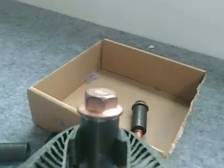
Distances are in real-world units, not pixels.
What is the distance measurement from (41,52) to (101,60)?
0.388 feet

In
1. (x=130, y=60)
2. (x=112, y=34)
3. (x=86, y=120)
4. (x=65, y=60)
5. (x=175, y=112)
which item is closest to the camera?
(x=86, y=120)

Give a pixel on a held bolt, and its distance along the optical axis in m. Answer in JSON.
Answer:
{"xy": [100, 102], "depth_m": 0.103}

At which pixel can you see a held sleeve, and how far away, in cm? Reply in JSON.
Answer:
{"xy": [96, 164], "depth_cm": 11.1}

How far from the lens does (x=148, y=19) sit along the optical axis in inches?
18.37

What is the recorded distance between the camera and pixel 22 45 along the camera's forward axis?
17.08 inches

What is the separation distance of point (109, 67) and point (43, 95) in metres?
0.15

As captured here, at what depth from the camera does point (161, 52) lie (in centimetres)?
44.2

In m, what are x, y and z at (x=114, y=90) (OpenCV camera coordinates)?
(0.003, 0.009, 0.339)

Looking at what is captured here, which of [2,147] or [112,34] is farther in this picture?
[112,34]

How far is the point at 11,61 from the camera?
0.39m

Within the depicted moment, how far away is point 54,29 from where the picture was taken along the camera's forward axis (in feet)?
1.63

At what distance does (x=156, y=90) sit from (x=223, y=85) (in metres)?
0.11

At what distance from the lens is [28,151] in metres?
0.24

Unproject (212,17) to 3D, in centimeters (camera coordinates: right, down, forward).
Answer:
(16.8, -11.2, 40.7)

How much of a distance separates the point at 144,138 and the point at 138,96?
0.07 m

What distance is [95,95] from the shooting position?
0.10m

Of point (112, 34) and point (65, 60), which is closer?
point (65, 60)

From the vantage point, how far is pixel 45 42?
17.75 inches
